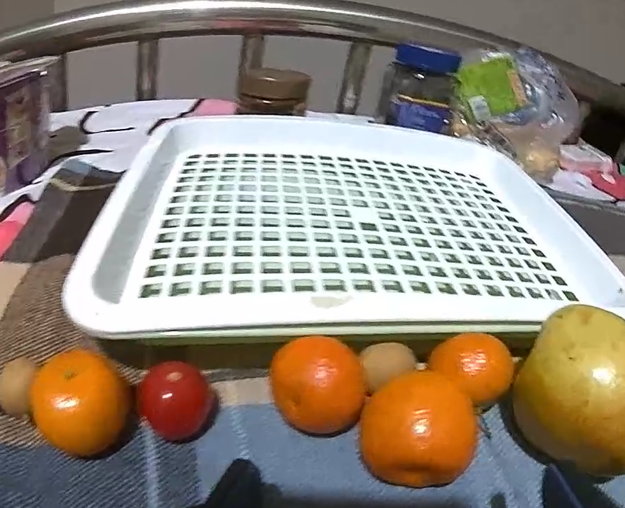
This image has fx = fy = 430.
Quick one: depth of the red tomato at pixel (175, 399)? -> 14.4 cm
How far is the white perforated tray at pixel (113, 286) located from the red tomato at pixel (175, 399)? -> 7.9 cm
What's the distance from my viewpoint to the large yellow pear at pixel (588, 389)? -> 12.3 cm
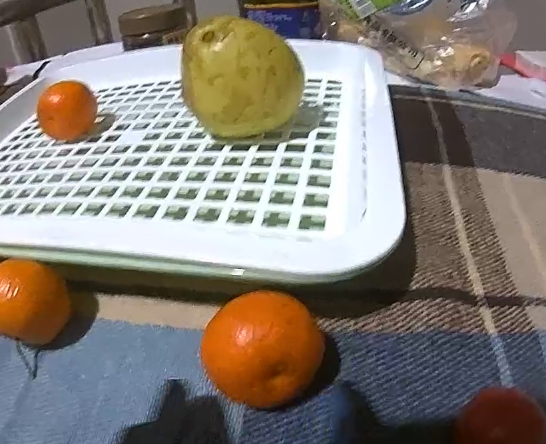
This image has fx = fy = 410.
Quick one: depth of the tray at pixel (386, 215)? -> 14.1 cm
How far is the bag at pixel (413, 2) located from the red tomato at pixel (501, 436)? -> 33.4 cm
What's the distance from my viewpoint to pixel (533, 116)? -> 28.8 cm
